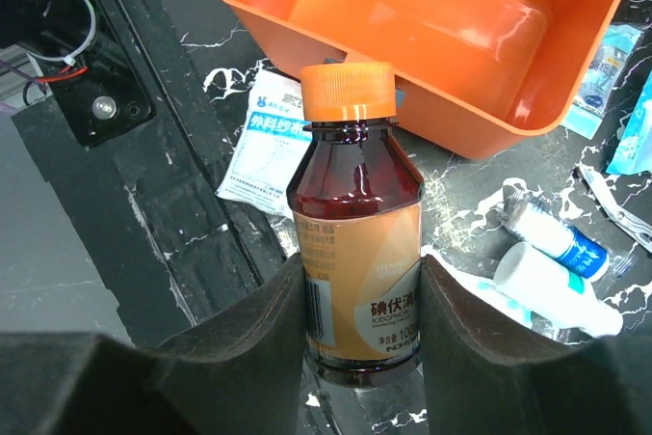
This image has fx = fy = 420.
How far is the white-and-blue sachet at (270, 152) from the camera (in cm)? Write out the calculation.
Physical size ~ 10.7 cm
Edges: (253, 205), (295, 82)
Size in the image = sqrt((295 - 253)**2 + (205 - 82)**2) = 130 px
Distance = focal length * physical size / size in the image = 420 * 10.7 / 130 = 34.6 cm
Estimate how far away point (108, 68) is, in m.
0.36
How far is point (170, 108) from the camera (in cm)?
36.5
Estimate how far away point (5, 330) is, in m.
0.36
